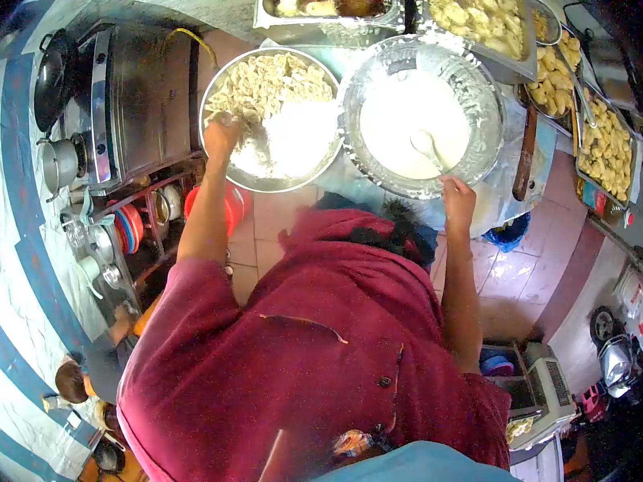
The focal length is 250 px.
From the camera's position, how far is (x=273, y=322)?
8.60 inches

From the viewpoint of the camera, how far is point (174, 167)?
119.4 centimetres

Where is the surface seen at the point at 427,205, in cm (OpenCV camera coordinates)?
(29.6, -10.2, 64.4)

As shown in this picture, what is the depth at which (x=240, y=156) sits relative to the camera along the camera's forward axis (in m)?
0.642

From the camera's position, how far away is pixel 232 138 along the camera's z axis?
481mm

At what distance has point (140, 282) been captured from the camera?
103.4 cm

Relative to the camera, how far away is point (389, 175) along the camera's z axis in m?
0.546

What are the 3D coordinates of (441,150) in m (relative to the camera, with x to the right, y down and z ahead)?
(0.402, -0.306, 0.715)

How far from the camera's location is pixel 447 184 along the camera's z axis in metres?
0.447

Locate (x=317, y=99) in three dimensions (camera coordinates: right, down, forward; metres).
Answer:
(-0.005, -0.342, 0.524)

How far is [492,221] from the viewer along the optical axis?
58.6 centimetres

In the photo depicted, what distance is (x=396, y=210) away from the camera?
64.4 centimetres
